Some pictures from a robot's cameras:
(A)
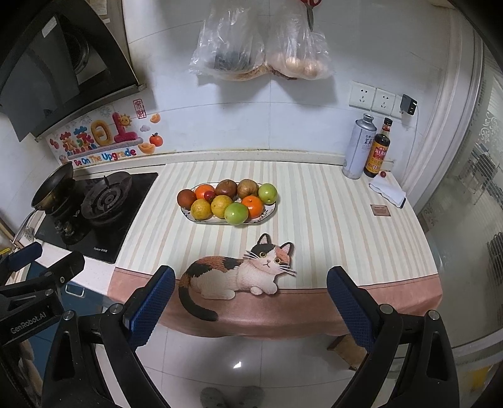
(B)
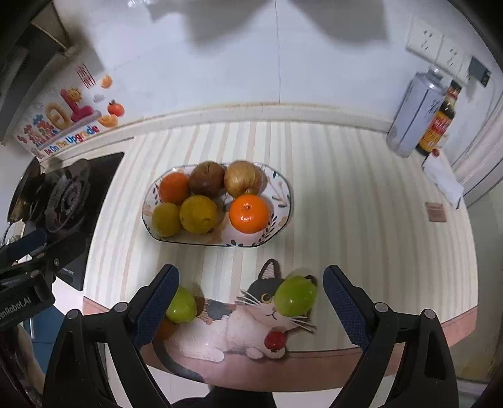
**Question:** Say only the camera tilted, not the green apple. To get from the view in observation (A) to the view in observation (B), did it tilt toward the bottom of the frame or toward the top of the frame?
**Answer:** toward the top of the frame

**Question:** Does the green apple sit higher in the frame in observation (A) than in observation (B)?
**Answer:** yes

